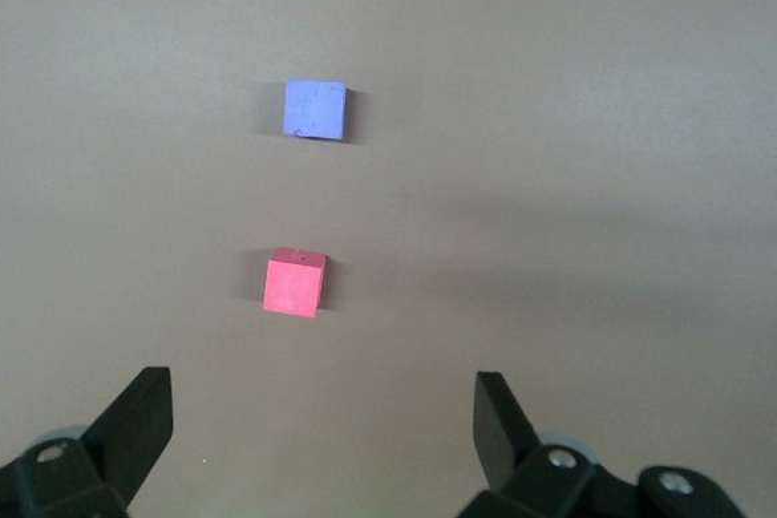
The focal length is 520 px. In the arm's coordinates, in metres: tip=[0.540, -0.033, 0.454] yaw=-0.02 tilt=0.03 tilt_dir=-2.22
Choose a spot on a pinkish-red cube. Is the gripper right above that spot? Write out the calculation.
Pinkish-red cube: pixel (294, 272)
Where the gripper would land: (355, 214)
Gap right in the image ~ -0.067 m
Gap up in the image ~ -0.056 m
Image right, in the arm's axes = (cos(yaw), sin(yaw)) = (cos(-0.02), sin(-0.02)) = (1.000, -0.020)
Image up, in the arm's axes = (-sin(yaw), cos(yaw)) = (0.020, 1.000)
Move = gap right * image right + gap up * image up = -0.067 * (1.000, -0.020) + (-0.056) * (0.020, 1.000) = (-0.068, -0.055) m
Goal = tip + move = (0.540, -0.033) + (-0.068, -0.055) = (0.472, -0.088) m
Distance to move = sqrt((-0.068)**2 + (-0.055)**2) = 0.087 m
Lined up (within 0.02 m)? 0.087 >= 0.02, so no
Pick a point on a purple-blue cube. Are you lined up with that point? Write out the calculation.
Purple-blue cube: pixel (315, 104)
Where the gripper would land: (355, 214)
Gap right in the image ~ -0.038 m
Gap up in the image ~ 0.126 m
Image right, in the arm's axes = (cos(yaw), sin(yaw)) = (cos(-0.02), sin(-0.02)) = (1.000, -0.020)
Image up, in the arm's axes = (-sin(yaw), cos(yaw)) = (0.020, 1.000)
Move = gap right * image right + gap up * image up = -0.038 * (1.000, -0.020) + 0.126 * (0.020, 1.000) = (-0.035, 0.127) m
Goal = tip + move = (0.540, -0.033) + (-0.035, 0.127) = (0.505, 0.094) m
Distance to move = sqrt((-0.035)**2 + 0.127**2) = 0.132 m
Lined up (within 0.02 m)? 0.132 >= 0.02, so no
